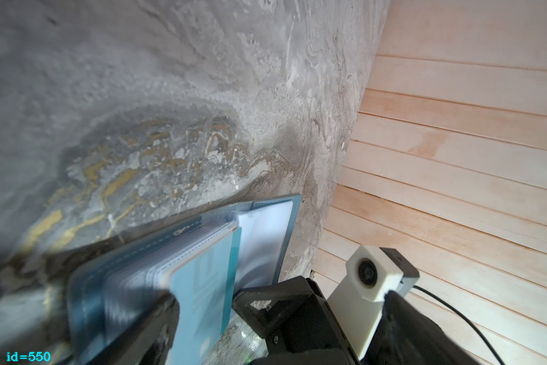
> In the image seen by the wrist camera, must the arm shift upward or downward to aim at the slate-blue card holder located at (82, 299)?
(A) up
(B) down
(A) up
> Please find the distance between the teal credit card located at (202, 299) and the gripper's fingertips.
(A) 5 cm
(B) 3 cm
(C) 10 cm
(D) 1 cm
(A) 5 cm
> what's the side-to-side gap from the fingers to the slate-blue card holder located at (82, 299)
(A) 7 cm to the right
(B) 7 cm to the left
(B) 7 cm to the left
